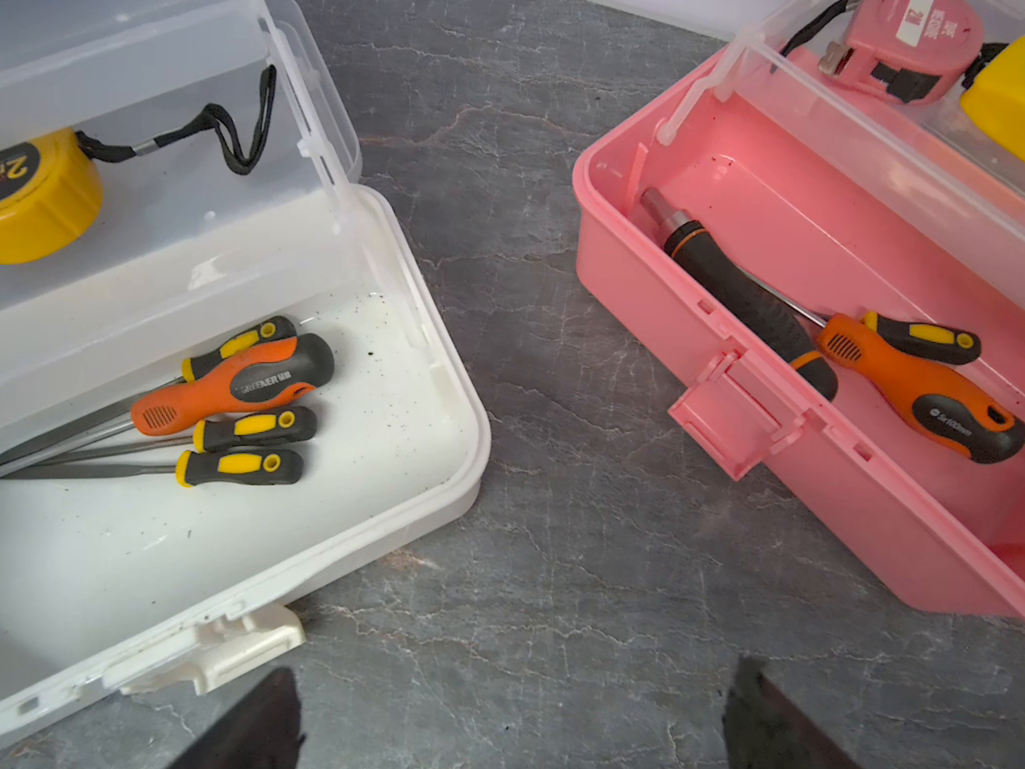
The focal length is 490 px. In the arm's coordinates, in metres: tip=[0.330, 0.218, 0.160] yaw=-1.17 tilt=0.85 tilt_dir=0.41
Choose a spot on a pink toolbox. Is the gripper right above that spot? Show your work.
Pink toolbox: pixel (1002, 535)
Going straight down, the gripper lands at: (512, 664)
Offset right in the picture ≈ 0.244 m
Offset up in the picture ≈ 0.057 m
Picture right, in the arm's axes = (cos(yaw), sin(yaw)) = (cos(-1.17), sin(-1.17)) = (0.390, -0.921)
Picture up, in the arm's axes = (-sin(yaw), cos(yaw)) = (0.921, 0.390)
Move = offset right * picture right + offset up * picture up = 0.244 * (0.390, -0.921) + 0.057 * (0.921, 0.390) = (0.148, -0.202) m
New position = tip + move = (0.330, 0.218) + (0.148, -0.202) = (0.478, 0.016) m
Distance to move = sqrt(0.148^2 + (-0.202)^2) = 0.250 m
Lined up (within 0.02 m)? 0.250 >= 0.02, so no
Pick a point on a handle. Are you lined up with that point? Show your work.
Handle: pixel (939, 401)
Going straight down, the gripper lands at: (512, 664)
Offset right in the picture ≈ 0.215 m
Offset up in the picture ≈ 0.116 m
Picture right, in the arm's axes = (cos(yaw), sin(yaw)) = (cos(-1.17), sin(-1.17)) = (0.390, -0.921)
Picture up, in the arm's axes = (-sin(yaw), cos(yaw)) = (0.921, 0.390)
Move = offset right * picture right + offset up * picture up = 0.215 * (0.390, -0.921) + 0.116 * (0.921, 0.390) = (0.191, -0.153) m
New position = tip + move = (0.330, 0.218) + (0.191, -0.153) = (0.521, 0.065) m
Distance to move = sqrt(0.191^2 + (-0.153)^2) = 0.245 m
Lined up (within 0.02 m)? 0.245 >= 0.02, so no
